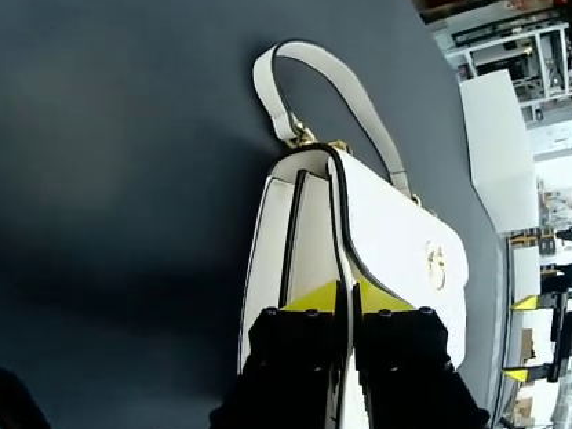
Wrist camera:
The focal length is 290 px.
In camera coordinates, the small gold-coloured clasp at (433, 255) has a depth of 16.7 centimetres.
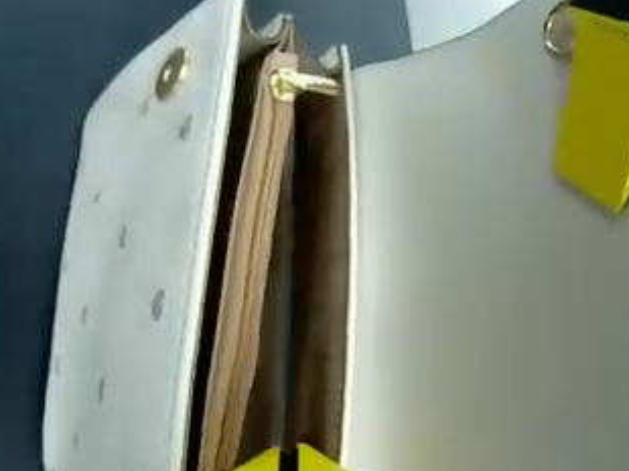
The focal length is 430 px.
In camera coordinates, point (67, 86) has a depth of 20.2 centimetres.
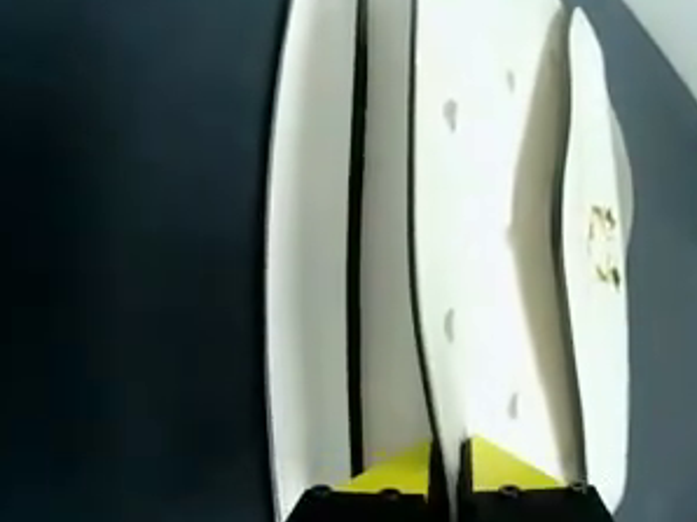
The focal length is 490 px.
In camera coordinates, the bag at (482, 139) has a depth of 12.1 centimetres.
